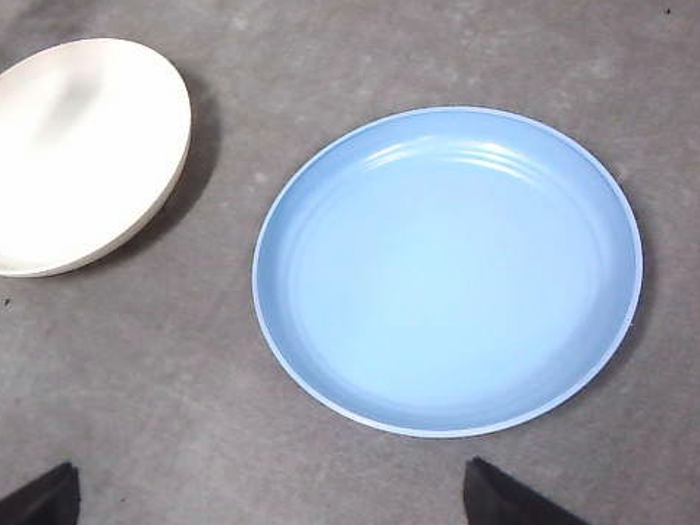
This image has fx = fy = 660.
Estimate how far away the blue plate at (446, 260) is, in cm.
33.9
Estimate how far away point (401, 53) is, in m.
0.451
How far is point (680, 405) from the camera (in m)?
0.317
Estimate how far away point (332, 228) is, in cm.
39.6
